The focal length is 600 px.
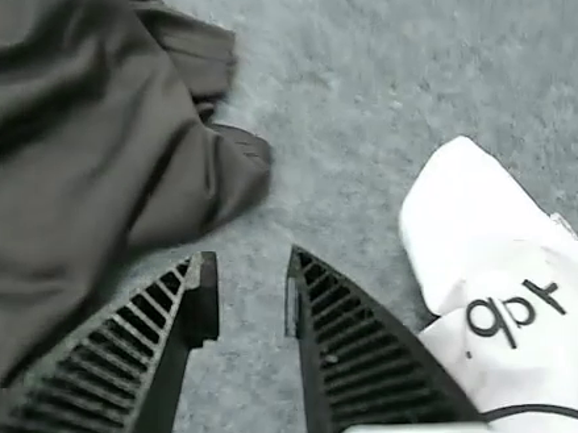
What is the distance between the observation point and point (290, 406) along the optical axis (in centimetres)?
22.7

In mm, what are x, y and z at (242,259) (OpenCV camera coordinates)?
(-19, 18, 248)

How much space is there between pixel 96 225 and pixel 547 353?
180 millimetres

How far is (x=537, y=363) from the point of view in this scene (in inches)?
9.42

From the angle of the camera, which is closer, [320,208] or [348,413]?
[348,413]

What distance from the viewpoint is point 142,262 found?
0.804 feet

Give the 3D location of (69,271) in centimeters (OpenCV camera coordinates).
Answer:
(-8.5, 2.2, 23.0)

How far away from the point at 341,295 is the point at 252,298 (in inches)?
5.06

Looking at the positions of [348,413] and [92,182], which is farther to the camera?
[92,182]

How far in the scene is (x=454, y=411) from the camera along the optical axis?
0.09 meters

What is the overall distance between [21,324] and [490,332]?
177mm

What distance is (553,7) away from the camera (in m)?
0.31

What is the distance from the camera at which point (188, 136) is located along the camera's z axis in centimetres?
25.3

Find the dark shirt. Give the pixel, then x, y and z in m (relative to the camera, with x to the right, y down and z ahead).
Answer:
[4,127], at (-0.118, -0.037, 0.240)

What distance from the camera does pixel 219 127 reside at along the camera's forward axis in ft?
0.88

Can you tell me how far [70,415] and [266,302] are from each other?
0.16 meters

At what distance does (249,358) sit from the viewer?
0.756 feet
